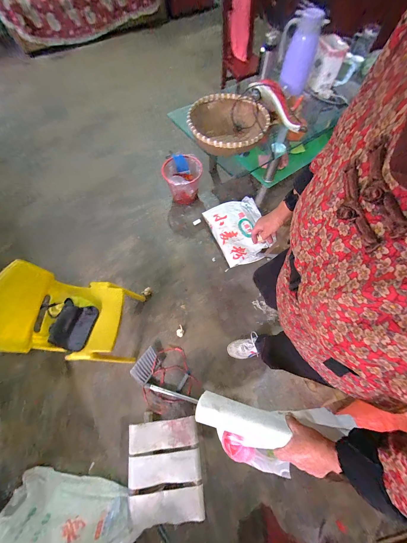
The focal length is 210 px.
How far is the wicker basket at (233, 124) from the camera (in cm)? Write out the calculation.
Edges: (186, 122), (270, 122)
Physical size ≈ 39.1 cm
Size in pixels = 270 − 186 = 84 px
Depth = focal length × physical size ÷ size in pixels = 210 × 39.1 ÷ 84 = 97.8 cm
